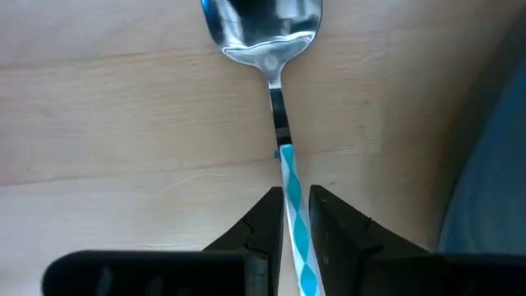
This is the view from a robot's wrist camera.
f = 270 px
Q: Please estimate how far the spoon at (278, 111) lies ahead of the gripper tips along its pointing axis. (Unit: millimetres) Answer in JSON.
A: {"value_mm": 7}
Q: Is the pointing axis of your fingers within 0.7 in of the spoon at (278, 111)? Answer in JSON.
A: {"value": false}
